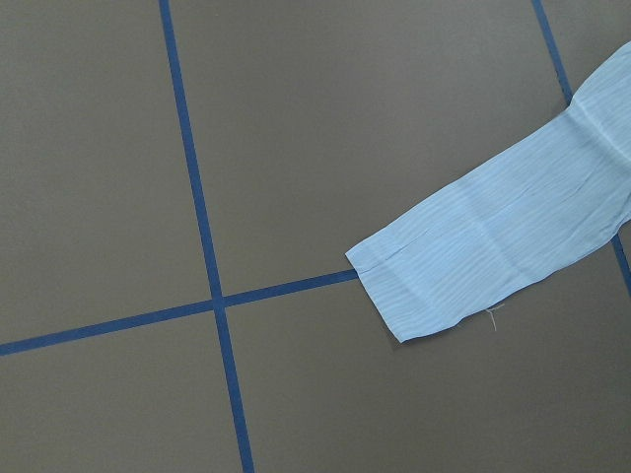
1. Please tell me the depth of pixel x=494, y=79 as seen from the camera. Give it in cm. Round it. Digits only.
49
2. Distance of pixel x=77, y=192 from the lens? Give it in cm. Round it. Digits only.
44
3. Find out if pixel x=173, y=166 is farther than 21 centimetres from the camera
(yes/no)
Yes
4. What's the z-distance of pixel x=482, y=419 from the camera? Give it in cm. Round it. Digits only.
43
